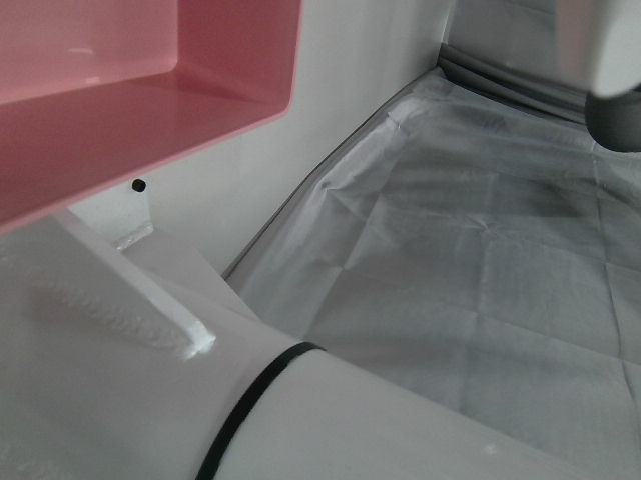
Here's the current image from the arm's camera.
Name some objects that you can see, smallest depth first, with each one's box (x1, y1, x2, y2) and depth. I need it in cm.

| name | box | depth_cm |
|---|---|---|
| pink plastic bin | [0, 0, 302, 234] | 30.2 |
| gray fabric sheet | [229, 71, 641, 480] | 70.3 |

